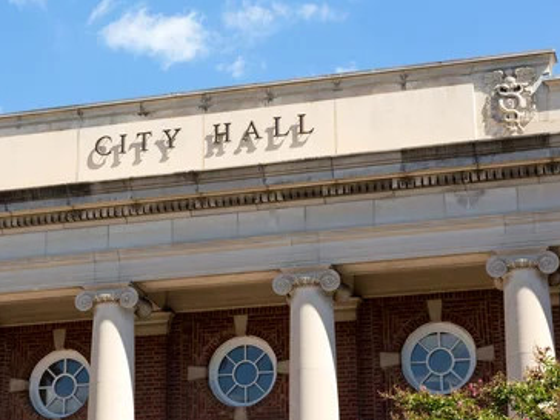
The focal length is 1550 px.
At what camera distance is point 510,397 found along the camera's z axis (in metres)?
23.4

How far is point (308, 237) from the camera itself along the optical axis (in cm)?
3081

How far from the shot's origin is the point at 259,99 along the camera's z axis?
3286 cm

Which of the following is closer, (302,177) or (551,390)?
(551,390)

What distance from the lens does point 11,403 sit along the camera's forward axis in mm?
34582

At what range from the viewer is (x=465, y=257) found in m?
30.2

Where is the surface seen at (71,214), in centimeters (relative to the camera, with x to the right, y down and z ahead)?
(-433, 10, 3221)

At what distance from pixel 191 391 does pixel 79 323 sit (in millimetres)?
3124

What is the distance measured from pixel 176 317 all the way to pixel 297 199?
4.75 metres

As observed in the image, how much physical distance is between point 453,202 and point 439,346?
3.82 m

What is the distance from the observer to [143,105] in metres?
33.5

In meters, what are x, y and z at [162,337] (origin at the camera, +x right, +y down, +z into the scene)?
(-2.56, 2.78, 33.83)

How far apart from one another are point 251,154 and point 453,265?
4.89 m

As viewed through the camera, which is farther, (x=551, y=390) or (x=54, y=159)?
(x=54, y=159)

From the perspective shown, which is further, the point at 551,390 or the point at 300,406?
the point at 300,406

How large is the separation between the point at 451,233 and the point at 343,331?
3880mm

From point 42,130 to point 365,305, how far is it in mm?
8102

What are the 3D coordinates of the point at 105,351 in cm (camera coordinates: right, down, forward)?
(-350, 283, 3108)

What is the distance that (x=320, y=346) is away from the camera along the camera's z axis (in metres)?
30.1

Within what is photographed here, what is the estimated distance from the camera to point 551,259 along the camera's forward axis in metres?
29.3

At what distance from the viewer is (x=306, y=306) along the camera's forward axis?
30.3m
